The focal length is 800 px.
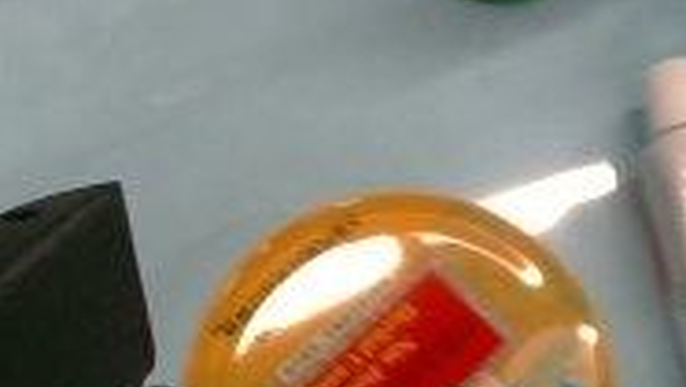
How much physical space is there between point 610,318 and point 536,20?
72 mm

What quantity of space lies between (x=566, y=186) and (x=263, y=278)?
71 mm

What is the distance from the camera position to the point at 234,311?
0.431 feet

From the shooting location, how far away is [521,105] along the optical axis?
0.176 meters

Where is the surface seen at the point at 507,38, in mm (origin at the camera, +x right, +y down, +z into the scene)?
(37, -35, 183)

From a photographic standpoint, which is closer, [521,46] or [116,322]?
[116,322]

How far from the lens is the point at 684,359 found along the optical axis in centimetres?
14.8

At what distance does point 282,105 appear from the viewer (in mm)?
177

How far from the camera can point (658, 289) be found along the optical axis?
0.514ft

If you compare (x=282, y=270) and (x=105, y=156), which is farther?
(x=105, y=156)

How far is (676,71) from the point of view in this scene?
0.161 meters

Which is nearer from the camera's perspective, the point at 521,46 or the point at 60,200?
the point at 60,200

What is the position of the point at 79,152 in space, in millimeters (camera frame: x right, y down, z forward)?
(-52, -7, 175)

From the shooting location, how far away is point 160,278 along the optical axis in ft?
0.532

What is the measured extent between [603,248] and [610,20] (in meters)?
0.058

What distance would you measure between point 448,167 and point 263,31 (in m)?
0.051

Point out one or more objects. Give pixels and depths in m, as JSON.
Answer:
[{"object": "basket", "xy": [160, 53], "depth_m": 0.184}]

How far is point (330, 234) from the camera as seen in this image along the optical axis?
13.6 centimetres
